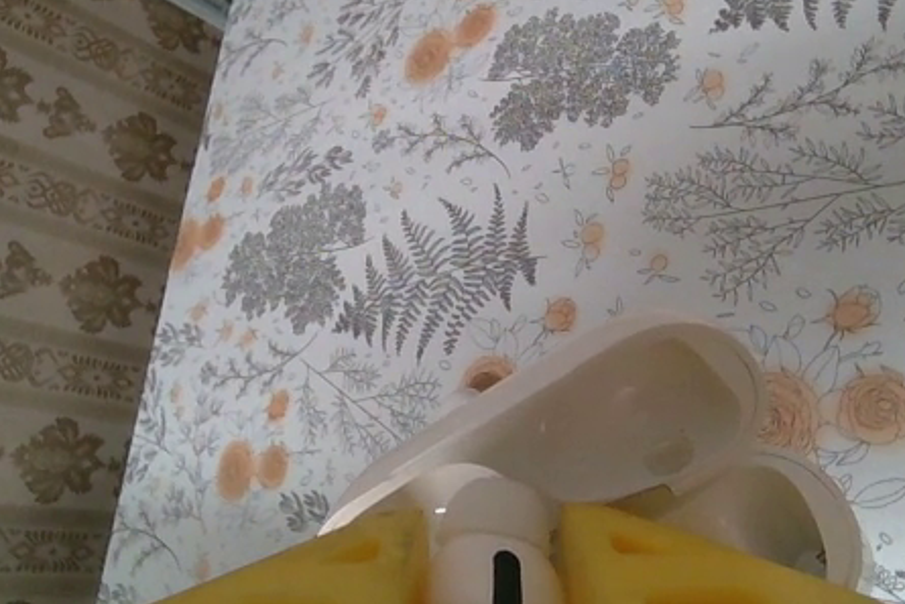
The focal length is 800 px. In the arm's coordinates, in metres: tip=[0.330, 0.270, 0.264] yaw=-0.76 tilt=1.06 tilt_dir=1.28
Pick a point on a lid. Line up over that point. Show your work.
Lid: at (645, 403)
Where the gripper would land: (495, 544)
Offset right in the picture ≈ 0.019 m
Offset up in the picture ≈ 0.014 m
Picture right, in the arm's axes = (cos(yaw), sin(yaw)) = (cos(-0.76), sin(-0.76)) = (0.725, -0.689)
Picture up, in the arm's axes = (-sin(yaw), cos(yaw)) = (0.689, 0.725)
Move = offset right × picture right + offset up × picture up = 0.019 × (0.725, -0.689) + 0.014 × (0.689, 0.725) = (0.023, -0.003) m
Goal = tip + move = (0.330, 0.270) + (0.023, -0.003) = (0.353, 0.267) m
Distance to move = √(0.023² + (-0.003)²) = 0.023 m
Lined up before the move (within 0.02 m)? 0.023 ≥ 0.02, so no
